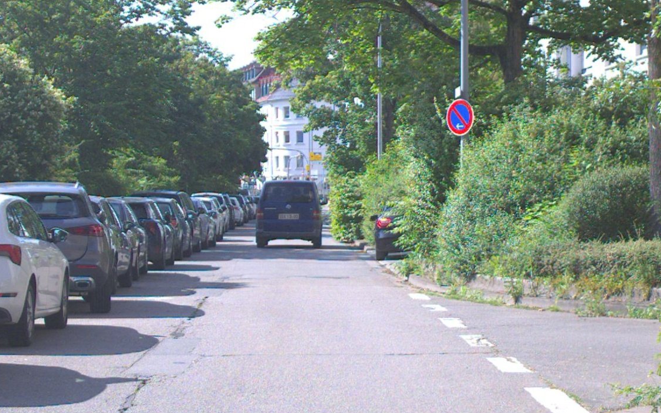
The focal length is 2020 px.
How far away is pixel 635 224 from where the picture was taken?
1095 inches

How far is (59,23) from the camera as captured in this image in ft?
166

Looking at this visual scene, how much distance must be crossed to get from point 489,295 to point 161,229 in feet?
31.4

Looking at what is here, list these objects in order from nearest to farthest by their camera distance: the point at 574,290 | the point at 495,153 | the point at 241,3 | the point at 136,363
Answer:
1. the point at 136,363
2. the point at 574,290
3. the point at 495,153
4. the point at 241,3

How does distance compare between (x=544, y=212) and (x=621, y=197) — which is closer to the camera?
(x=621, y=197)

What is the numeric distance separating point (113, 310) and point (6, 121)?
29.2ft

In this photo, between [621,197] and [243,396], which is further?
[621,197]

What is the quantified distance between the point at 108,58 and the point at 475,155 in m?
19.1

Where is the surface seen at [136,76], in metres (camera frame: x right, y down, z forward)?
(-5.26, -3.52, 54.77)

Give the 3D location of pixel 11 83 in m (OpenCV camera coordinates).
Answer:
(-5.24, -2.00, 33.17)

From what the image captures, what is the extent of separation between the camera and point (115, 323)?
75.5ft

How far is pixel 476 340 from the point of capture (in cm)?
2052

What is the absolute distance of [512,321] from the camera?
23.5 meters

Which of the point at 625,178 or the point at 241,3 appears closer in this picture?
the point at 625,178

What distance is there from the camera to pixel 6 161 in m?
32.5

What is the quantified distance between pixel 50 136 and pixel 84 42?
16796 millimetres

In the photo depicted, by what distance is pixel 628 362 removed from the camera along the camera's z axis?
59.3 feet

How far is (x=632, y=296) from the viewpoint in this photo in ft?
84.1

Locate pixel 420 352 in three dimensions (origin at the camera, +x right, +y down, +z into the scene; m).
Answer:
(0.86, 1.38, 19.24)

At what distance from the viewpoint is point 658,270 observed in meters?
25.1

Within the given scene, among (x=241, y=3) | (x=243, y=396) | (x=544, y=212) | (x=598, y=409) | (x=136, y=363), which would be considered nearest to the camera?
(x=598, y=409)

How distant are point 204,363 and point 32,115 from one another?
52.8 feet

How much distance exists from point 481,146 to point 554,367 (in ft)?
53.2
